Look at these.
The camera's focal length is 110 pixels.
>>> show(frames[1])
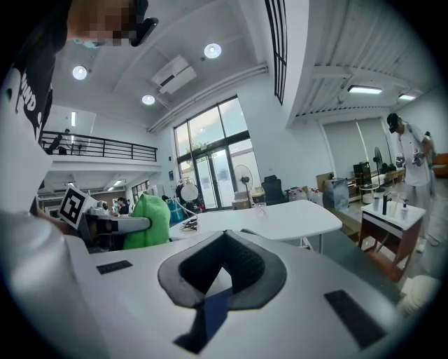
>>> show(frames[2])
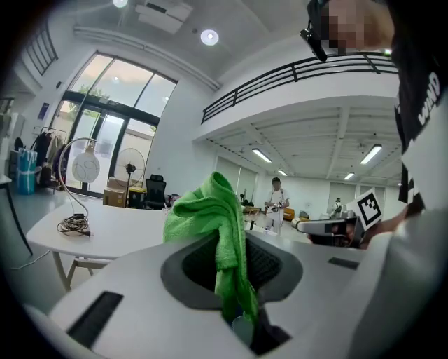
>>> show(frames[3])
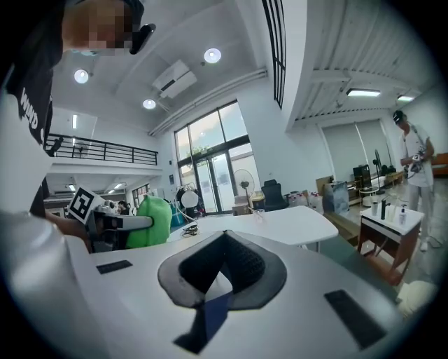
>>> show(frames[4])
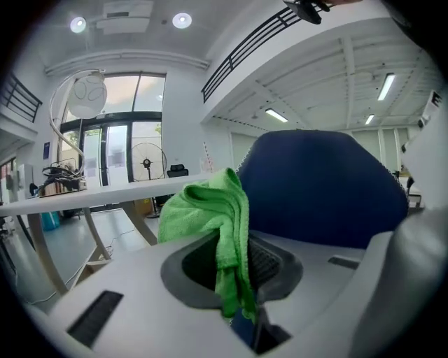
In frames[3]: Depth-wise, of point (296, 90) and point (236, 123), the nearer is point (296, 90).
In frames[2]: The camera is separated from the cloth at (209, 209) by 0.09 metres.
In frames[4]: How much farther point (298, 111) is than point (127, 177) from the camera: 0.64 metres.
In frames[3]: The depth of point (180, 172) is 4.78 metres.
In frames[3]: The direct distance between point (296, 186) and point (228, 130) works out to 3.13 metres.
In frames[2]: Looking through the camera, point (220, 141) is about 3.78 metres away.
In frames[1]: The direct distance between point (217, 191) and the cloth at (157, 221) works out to 3.92 metres.
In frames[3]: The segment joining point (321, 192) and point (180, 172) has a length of 5.48 metres.
